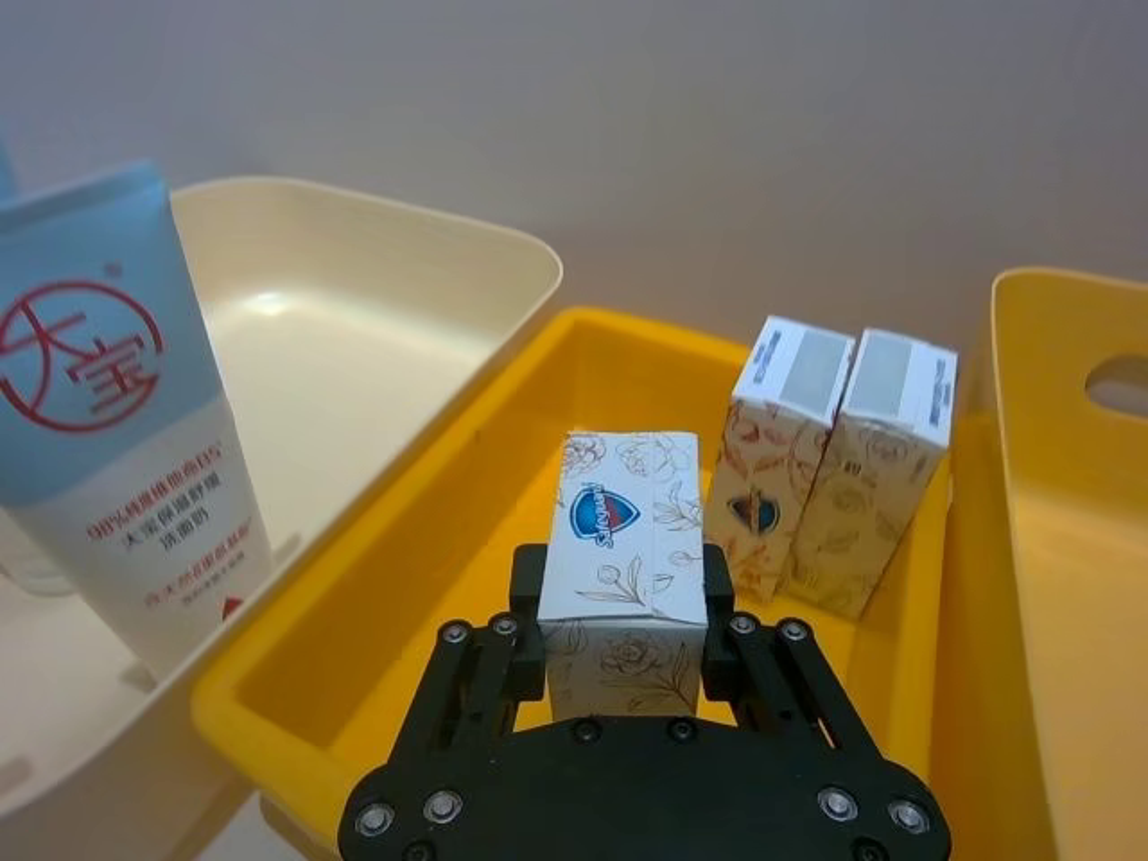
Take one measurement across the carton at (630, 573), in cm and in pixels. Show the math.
Real size ≈ 3.4 cm
Edges: (544, 577), (701, 570)
Apparent size = √((701 − 544)² + (577 − 570)²) = 157 px
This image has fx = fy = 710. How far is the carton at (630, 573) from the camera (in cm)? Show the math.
Distance from the camera = focal length × real size ÷ apparent size = 710 × 3.4 ÷ 157 = 15.4 cm
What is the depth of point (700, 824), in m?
0.105
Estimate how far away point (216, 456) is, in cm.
21.2
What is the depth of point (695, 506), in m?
0.163
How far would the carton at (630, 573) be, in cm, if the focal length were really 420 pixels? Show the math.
Distance from the camera = focal length × real size ÷ apparent size = 420 × 3.4 ÷ 157 = 9.1 cm
